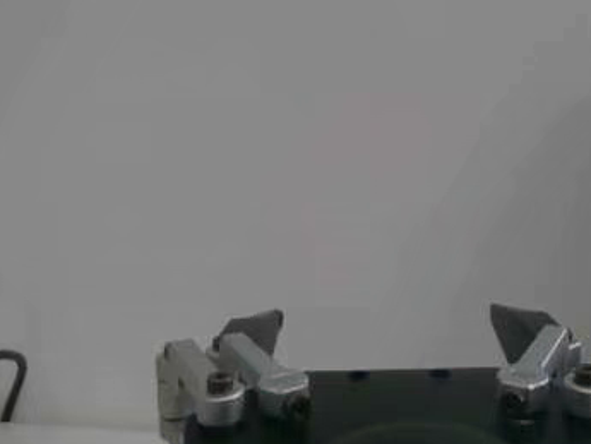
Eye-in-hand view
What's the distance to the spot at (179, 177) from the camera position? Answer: 515 millimetres
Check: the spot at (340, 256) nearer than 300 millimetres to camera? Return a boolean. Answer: False
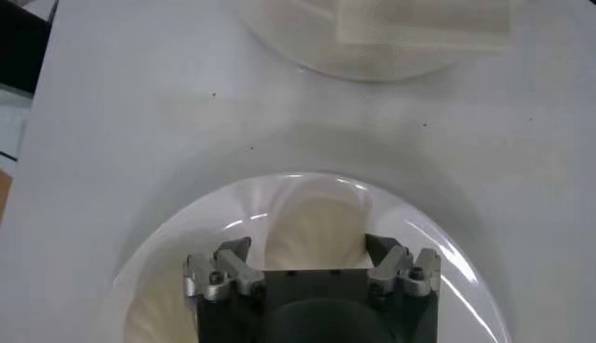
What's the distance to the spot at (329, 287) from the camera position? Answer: 155 millimetres
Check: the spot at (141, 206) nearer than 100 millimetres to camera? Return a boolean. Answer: False
